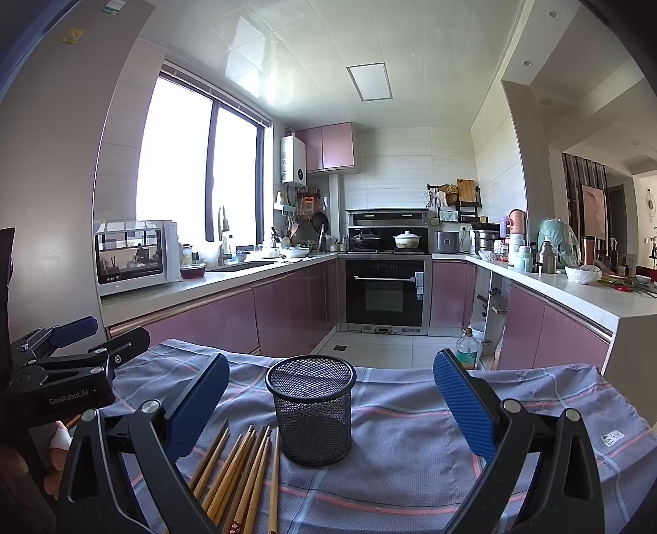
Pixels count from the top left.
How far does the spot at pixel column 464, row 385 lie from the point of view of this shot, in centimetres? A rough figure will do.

Approx. 8 centimeters.

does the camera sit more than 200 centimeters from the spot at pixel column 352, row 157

Yep.

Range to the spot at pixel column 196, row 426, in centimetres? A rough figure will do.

Approx. 7 centimeters.

